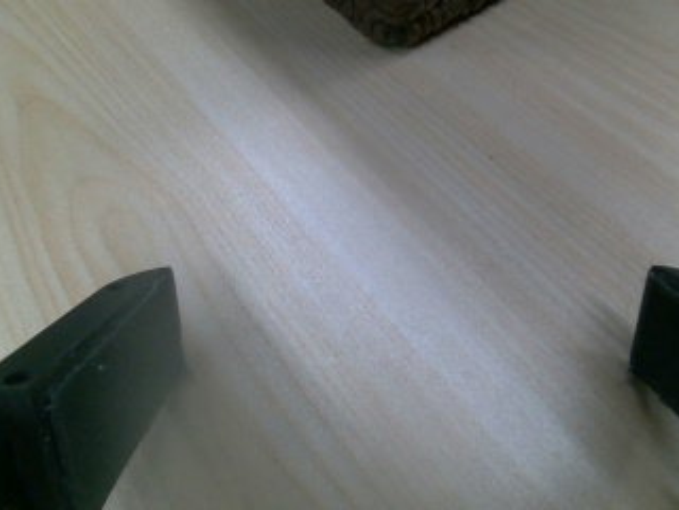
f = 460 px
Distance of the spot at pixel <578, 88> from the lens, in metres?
0.129 m
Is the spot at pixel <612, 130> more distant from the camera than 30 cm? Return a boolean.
False
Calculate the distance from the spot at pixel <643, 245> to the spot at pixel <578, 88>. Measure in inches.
2.1 in
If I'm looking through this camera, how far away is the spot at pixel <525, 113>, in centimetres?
12.6 cm
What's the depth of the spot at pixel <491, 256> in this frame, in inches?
4.2 in
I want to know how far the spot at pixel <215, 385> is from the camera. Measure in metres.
0.096 m
